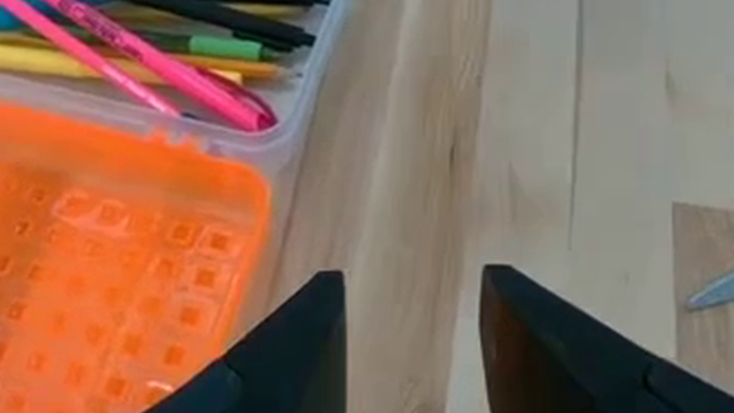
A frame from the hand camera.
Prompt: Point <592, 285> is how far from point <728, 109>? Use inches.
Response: Looks like 4.6 in.

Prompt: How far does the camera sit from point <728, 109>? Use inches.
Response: 13.4 in from the camera.

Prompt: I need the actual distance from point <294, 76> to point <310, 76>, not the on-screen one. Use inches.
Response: Around 1.3 in.

